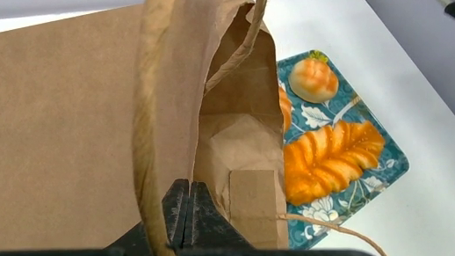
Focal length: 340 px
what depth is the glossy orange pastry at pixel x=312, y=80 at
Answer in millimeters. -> 541 millimeters
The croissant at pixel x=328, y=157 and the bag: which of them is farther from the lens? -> the croissant
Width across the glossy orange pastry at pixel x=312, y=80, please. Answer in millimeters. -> 71 millimeters
